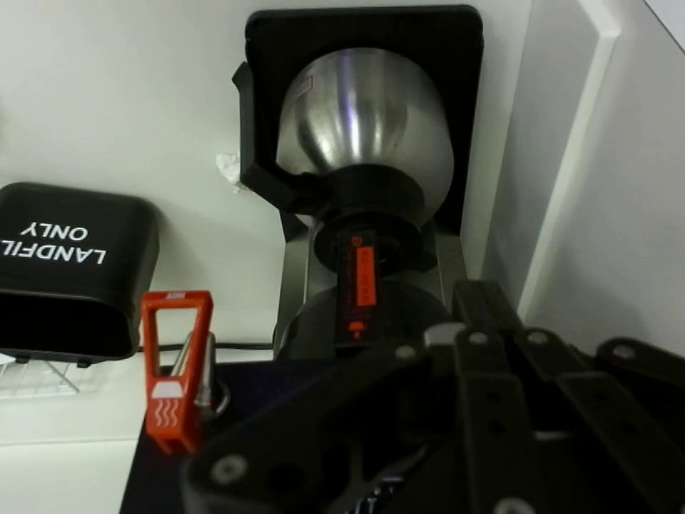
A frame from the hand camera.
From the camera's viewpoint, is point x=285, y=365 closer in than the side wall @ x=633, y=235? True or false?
true
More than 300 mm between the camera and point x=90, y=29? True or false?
true
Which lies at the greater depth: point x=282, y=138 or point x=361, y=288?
point x=282, y=138
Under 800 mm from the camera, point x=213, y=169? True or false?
true
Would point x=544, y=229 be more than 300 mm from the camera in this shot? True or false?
true
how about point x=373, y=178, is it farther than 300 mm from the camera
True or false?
true
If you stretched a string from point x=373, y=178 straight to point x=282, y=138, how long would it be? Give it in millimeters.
99 mm
